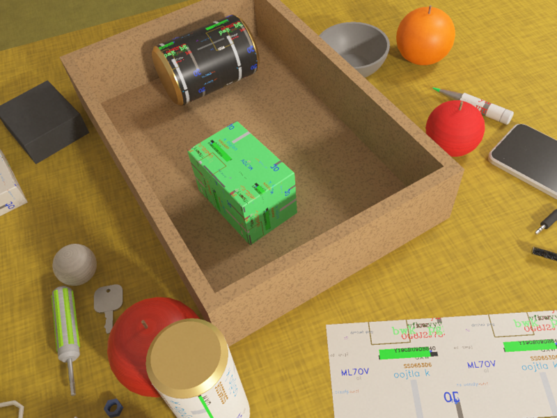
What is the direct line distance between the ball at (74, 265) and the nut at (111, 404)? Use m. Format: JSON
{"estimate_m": 0.131}
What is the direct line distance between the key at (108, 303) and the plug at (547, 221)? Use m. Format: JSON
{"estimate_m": 0.428}
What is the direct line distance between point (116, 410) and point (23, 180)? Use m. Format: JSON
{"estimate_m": 0.302}
